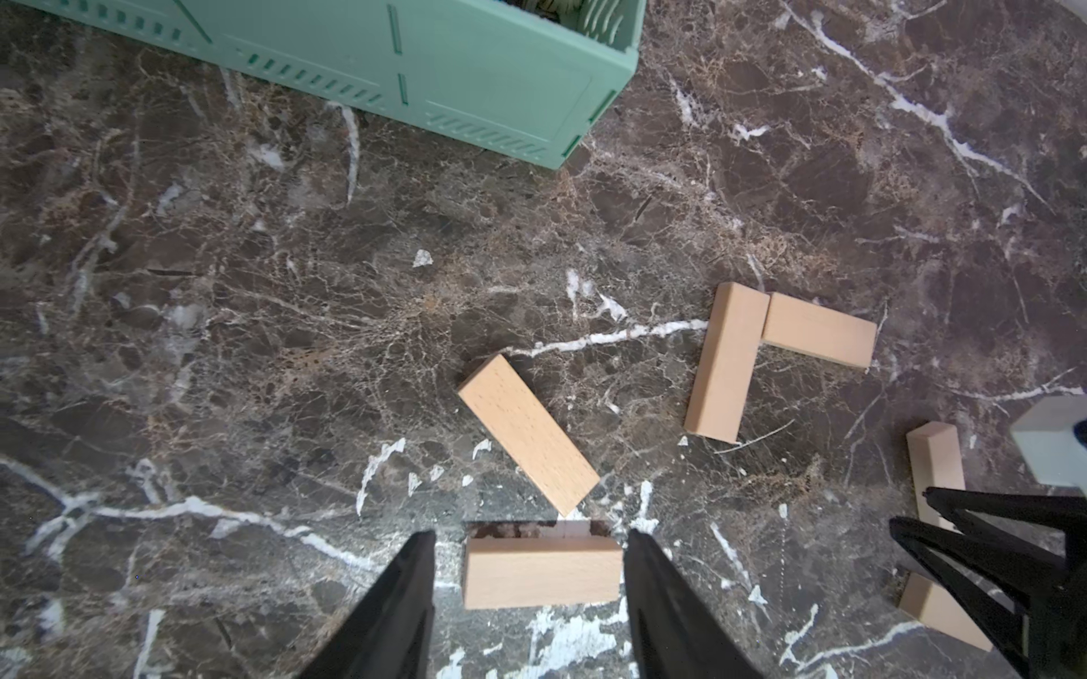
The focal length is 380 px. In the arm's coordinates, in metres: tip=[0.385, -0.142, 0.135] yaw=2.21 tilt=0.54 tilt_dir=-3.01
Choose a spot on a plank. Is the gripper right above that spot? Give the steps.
Plank: at (496, 394)
Where the gripper would land: (470, 434)
Offset right in the image ≈ 0.011 m
Offset up in the image ≈ 0.023 m
Image right, in the arm's axes = (cos(yaw), sin(yaw)) = (cos(2.21), sin(2.21)) = (-0.597, 0.803)
Image up, in the arm's axes = (-sin(yaw), cos(yaw)) = (-0.803, -0.597)
Move = offset right × image right + offset up × image up = 0.011 × (-0.597, 0.803) + 0.023 × (-0.803, -0.597) = (-0.025, -0.005) m
Target = tip + move = (0.385, -0.142) + (-0.025, -0.005) = (0.360, -0.147) m
Distance to move = √((-0.025)² + (-0.005)²) = 0.025 m
Lined up (within 0.02 m)? 0.025 ≥ 0.02, so no
